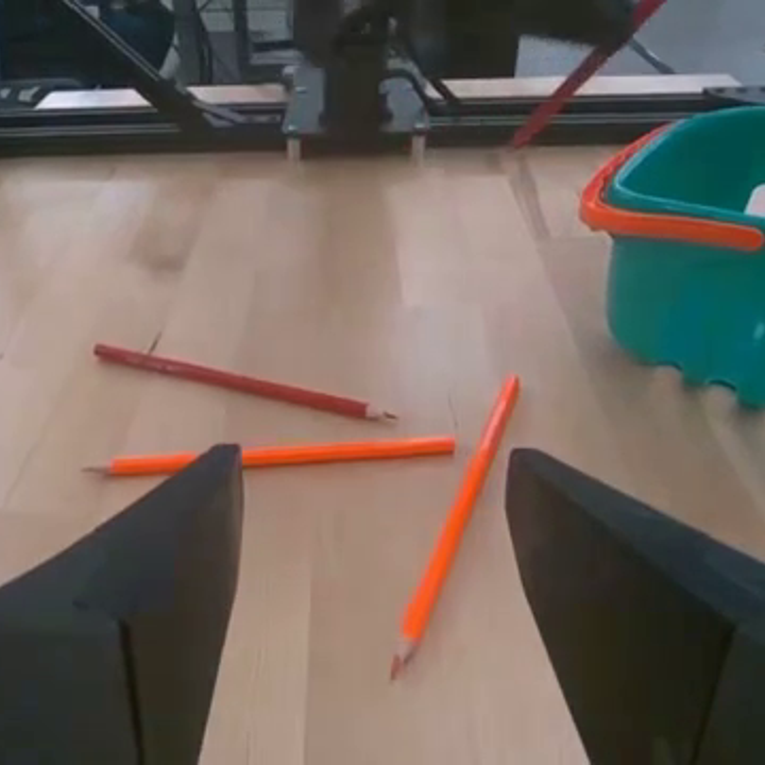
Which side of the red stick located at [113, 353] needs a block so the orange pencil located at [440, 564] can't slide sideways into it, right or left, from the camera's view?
right
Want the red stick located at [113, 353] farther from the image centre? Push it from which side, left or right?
right
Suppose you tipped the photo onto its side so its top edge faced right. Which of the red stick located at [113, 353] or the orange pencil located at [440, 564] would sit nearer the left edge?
the orange pencil
